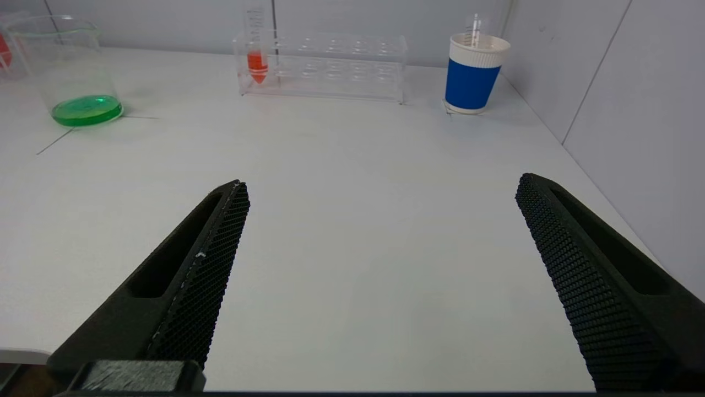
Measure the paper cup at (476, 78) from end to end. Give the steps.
Actual size: about 10.8 cm
Endpoints: (473, 113), (480, 36)
Apparent size = sqrt((480 - 473)^2 + (113 - 36)^2) = 77 px
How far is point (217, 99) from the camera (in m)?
0.498
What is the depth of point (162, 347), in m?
0.069
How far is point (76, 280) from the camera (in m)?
0.253
